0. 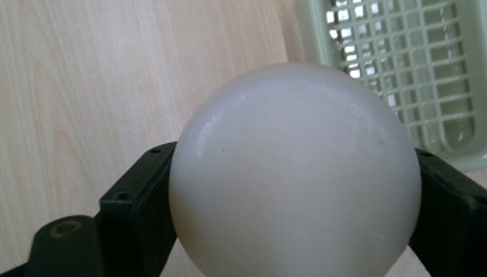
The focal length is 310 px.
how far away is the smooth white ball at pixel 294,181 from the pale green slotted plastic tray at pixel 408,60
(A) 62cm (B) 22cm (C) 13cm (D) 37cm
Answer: (C)
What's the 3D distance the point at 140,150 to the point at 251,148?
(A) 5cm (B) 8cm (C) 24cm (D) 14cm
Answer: (D)
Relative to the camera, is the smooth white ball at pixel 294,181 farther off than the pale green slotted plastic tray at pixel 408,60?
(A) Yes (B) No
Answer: (B)
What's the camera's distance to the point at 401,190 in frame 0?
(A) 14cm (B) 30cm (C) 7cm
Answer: (C)
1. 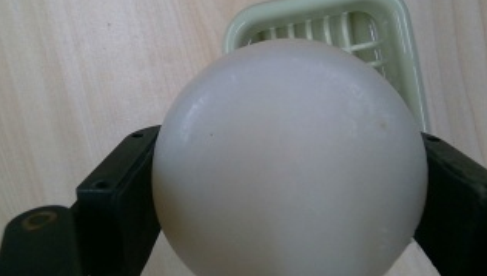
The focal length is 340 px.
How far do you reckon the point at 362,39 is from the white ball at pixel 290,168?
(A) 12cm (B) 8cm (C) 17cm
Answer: (A)
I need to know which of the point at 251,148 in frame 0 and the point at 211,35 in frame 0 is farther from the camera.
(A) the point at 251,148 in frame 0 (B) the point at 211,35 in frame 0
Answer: (B)
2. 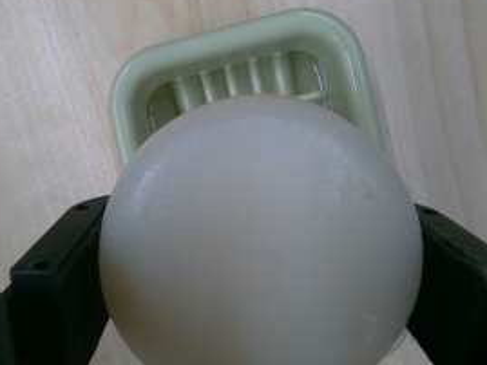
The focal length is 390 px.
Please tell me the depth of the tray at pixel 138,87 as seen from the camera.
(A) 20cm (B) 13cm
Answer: (B)
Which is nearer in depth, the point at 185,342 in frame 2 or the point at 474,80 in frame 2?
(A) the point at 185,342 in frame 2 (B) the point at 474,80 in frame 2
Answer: (A)
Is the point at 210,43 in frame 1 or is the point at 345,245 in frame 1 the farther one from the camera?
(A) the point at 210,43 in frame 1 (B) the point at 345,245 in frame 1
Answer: (A)
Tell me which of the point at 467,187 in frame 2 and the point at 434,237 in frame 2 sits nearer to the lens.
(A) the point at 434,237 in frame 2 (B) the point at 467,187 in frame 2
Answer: (A)
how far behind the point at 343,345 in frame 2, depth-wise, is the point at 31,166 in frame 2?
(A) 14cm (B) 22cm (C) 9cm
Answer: (C)
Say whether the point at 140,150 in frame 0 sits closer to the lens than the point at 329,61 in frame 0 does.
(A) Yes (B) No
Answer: (B)
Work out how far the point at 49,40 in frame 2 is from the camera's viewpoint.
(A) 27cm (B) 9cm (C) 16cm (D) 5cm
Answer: (C)
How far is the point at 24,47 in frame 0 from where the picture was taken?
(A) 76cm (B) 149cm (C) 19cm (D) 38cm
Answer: (C)
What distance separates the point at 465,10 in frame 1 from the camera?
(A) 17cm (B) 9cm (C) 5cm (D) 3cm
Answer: (A)
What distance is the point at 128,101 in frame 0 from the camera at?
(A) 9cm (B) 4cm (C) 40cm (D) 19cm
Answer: (D)
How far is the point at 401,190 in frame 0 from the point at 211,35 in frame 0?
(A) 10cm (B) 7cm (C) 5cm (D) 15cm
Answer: (D)
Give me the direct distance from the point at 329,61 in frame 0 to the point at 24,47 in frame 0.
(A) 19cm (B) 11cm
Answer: (A)
